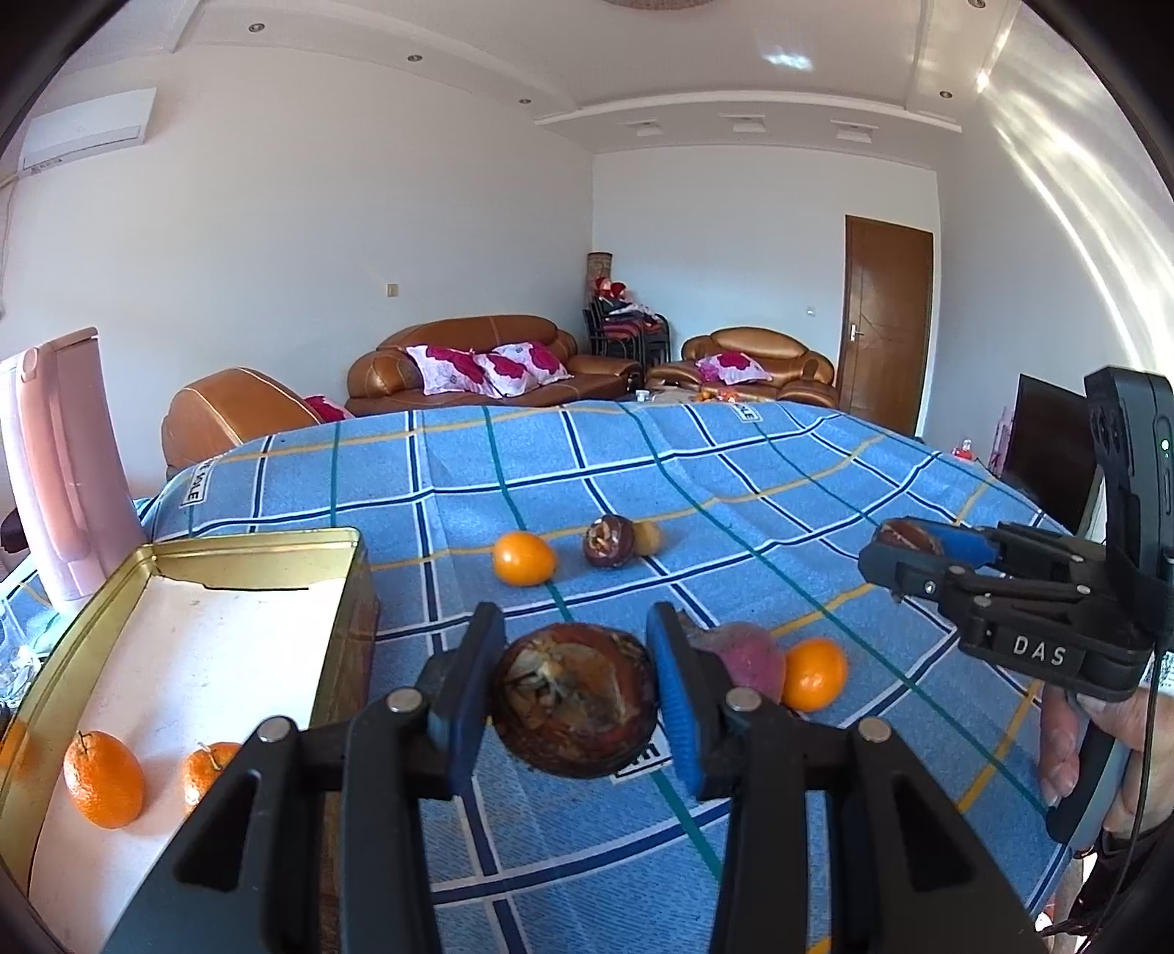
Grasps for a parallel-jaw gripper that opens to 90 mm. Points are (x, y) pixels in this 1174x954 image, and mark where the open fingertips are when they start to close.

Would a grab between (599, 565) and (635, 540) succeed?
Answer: No

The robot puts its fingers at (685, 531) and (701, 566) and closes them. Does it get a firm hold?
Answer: No

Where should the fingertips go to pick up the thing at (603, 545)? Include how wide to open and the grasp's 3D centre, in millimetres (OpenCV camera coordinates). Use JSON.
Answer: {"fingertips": [[561, 550], [681, 555]], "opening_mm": 85, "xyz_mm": [34, 36, 313]}

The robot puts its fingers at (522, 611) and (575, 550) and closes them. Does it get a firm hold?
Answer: No

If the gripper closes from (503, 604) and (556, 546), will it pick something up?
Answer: Yes

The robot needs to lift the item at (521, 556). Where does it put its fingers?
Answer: [[470, 558], [589, 569]]

